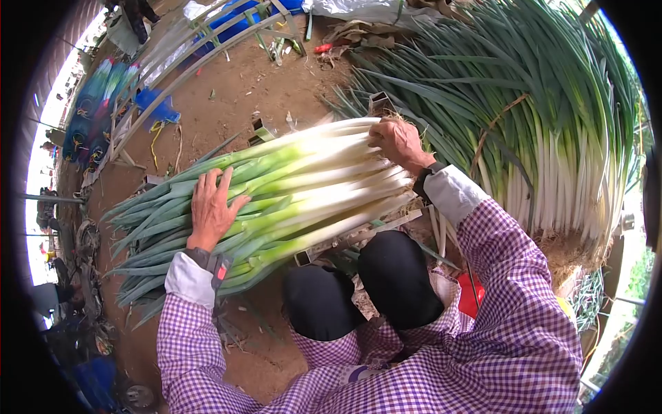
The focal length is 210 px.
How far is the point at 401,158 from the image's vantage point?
0.39m

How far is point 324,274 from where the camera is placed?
0.34 meters

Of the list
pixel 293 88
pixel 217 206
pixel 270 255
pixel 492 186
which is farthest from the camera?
pixel 293 88

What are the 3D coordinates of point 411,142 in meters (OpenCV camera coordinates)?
(0.144, -0.111, 0.383)

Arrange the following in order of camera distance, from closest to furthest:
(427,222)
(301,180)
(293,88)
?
(301,180)
(427,222)
(293,88)

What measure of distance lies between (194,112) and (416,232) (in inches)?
51.36

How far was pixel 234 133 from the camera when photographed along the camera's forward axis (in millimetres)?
885

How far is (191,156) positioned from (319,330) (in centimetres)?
108.8

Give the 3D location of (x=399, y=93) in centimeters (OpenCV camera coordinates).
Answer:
(24.6, -42.4, 74.8)

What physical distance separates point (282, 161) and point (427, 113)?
1.903 feet

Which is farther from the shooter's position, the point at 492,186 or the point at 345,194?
the point at 492,186

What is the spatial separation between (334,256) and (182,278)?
1.875 feet

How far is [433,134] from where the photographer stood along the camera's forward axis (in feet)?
2.07

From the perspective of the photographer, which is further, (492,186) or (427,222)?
(427,222)

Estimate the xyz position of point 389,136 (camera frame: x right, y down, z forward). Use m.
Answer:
(0.100, -0.121, 0.385)

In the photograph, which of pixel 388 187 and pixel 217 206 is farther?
pixel 388 187

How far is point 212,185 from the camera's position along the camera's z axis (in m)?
0.36

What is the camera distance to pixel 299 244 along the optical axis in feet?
1.34

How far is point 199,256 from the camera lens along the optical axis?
0.973 feet

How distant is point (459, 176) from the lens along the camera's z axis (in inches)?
11.87

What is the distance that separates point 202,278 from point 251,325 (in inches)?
28.53

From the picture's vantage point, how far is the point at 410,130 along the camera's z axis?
0.39 m

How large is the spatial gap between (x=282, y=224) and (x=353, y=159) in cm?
20.8
